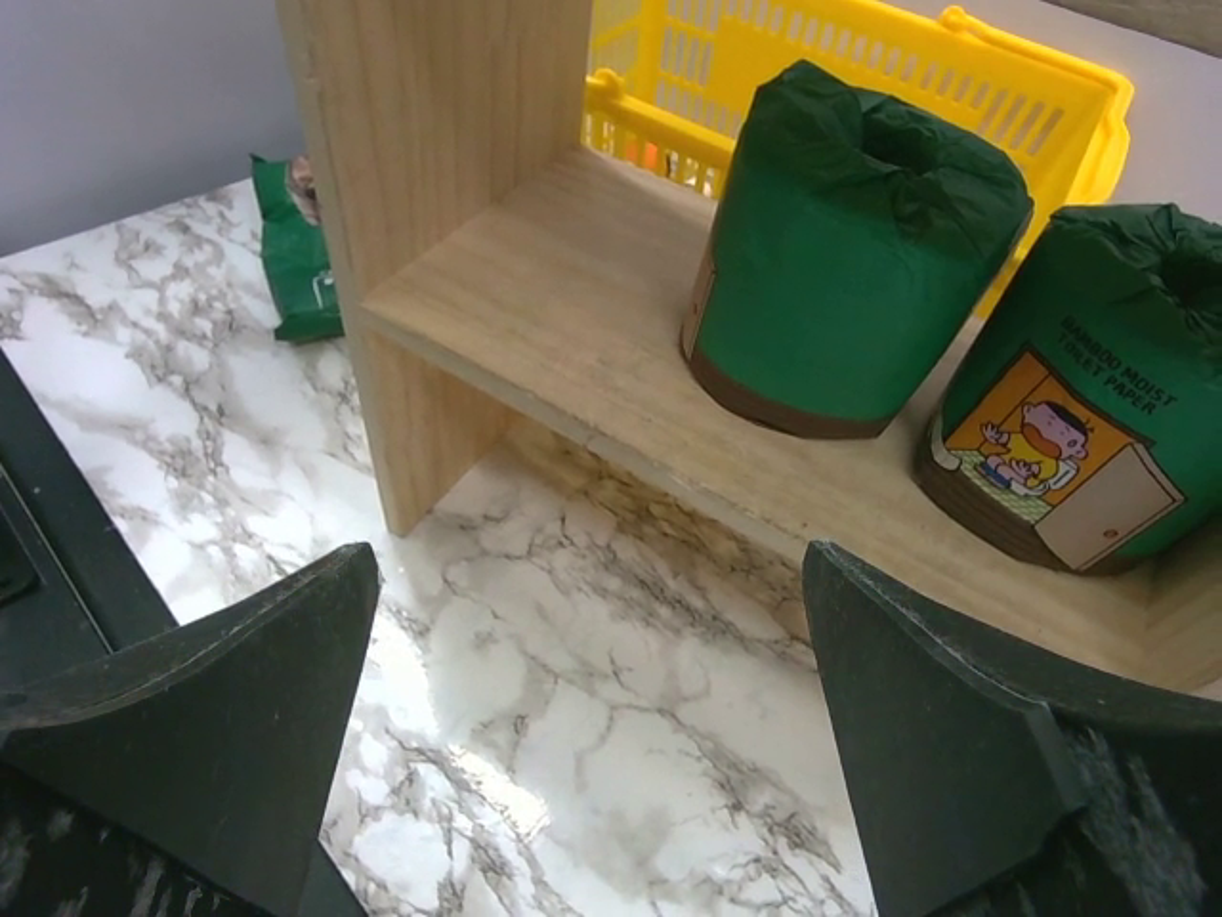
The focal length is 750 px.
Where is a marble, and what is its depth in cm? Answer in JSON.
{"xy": [592, 730], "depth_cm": 46.1}
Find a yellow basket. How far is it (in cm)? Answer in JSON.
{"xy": [676, 65], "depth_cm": 74.9}
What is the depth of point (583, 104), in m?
0.457
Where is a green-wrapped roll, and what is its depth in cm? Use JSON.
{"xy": [871, 218], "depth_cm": 25.1}
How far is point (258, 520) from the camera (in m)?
0.523
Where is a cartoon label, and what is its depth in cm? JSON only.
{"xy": [1051, 457], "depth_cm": 27.2}
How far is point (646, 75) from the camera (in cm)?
76.2
